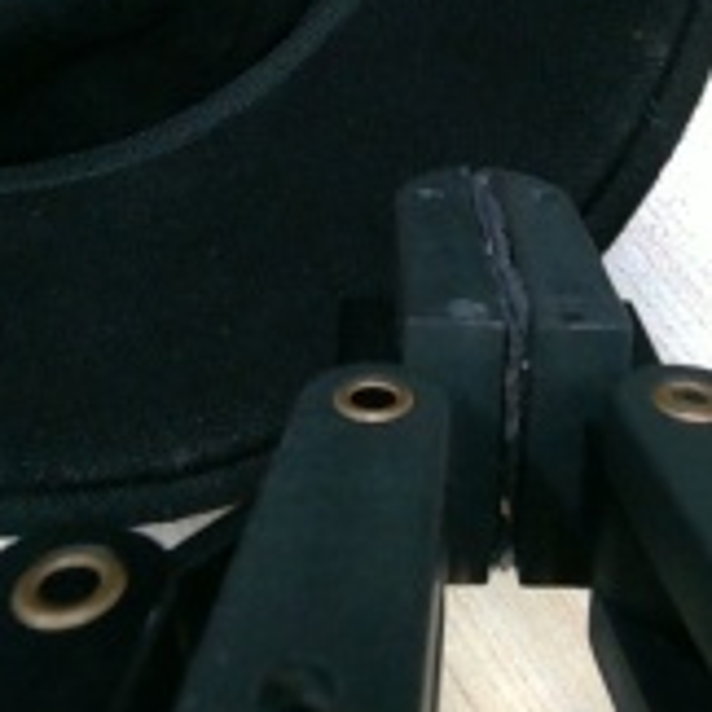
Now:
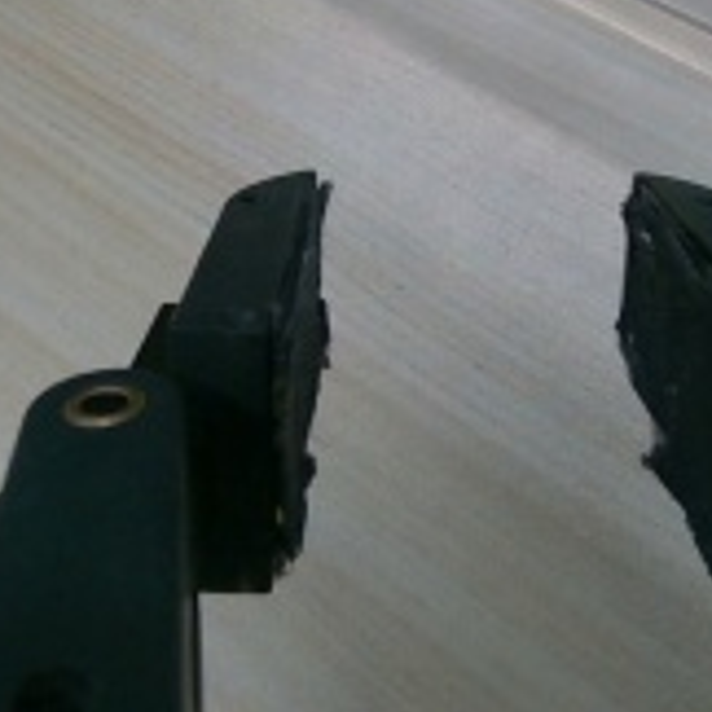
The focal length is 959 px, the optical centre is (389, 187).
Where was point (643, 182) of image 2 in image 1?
on the gripper
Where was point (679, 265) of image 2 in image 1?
on the gripper
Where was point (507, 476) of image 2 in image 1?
out of view
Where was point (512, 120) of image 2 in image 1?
out of view
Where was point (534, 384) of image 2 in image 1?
out of view
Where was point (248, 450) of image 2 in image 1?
on the gripper
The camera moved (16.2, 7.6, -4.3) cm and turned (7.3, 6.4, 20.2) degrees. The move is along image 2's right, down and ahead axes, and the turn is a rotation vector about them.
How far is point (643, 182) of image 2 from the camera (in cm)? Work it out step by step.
Match in image 1: it moves with the camera, so can't triangulate
Depth ≈ 9.9 cm
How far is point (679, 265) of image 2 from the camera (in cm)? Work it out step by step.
Match in image 1: it moves with the camera, so can't triangulate
Depth ≈ 8.6 cm
